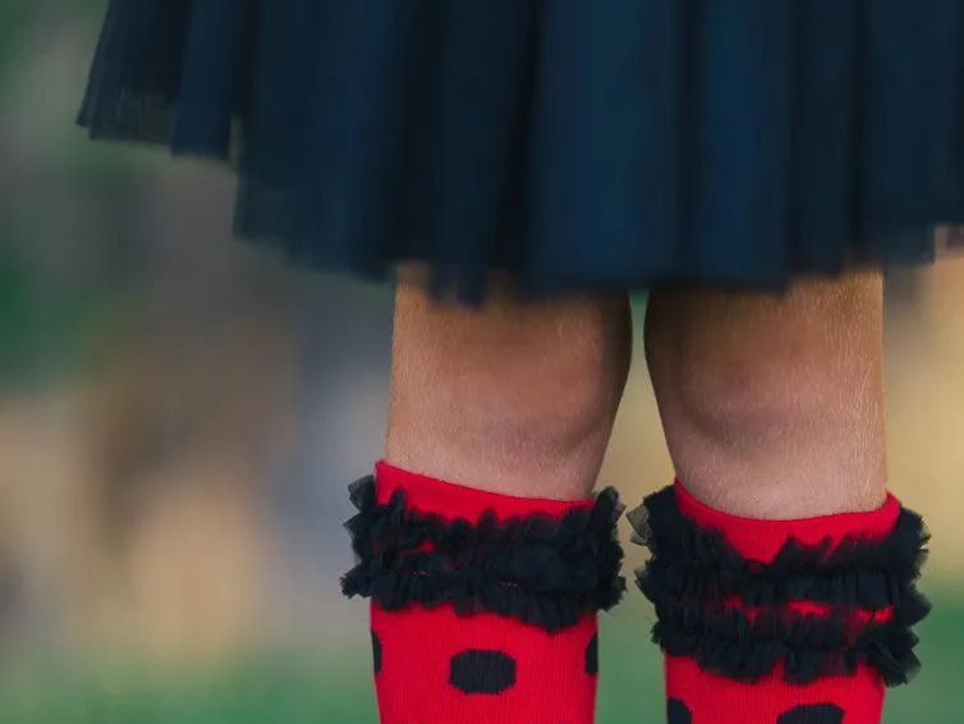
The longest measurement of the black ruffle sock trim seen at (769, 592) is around 9.8 cm.
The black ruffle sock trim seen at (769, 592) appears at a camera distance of 101.0 cm.
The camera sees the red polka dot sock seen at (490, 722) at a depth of 100.3 cm.
